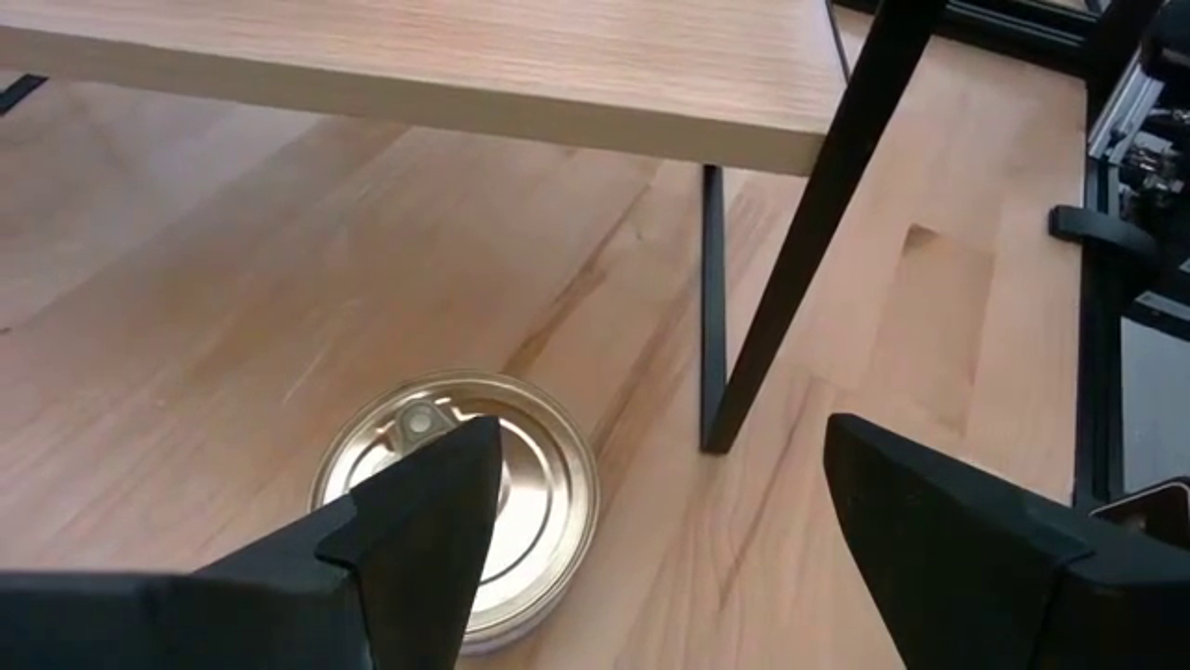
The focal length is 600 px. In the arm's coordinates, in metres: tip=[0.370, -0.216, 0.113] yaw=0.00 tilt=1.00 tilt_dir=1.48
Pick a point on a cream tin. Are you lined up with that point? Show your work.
Cream tin: pixel (538, 507)
Where the gripper would land if lowered vertically: (580, 613)
Gap right in the picture ≈ -0.018 m
Gap up in the picture ≈ 0.022 m
Picture right, in the arm's axes = (cos(yaw), sin(yaw)) = (cos(0.00), sin(0.00)) = (1.000, 0.000)
Picture up, in the arm's axes = (-sin(yaw), cos(yaw)) = (0.000, 1.000)
Move = gap right * picture right + gap up * picture up = -0.018 * (1.000, 0.000) + 0.022 * (0.000, 1.000) = (-0.018, 0.022) m
Goal = tip + move = (0.370, -0.216) + (-0.018, 0.022) = (0.352, -0.194) m
Length of the move = sqrt((-0.018)^2 + 0.022^2) = 0.028 m
Lined up (within 0.02 m)? 0.028 >= 0.02, so no
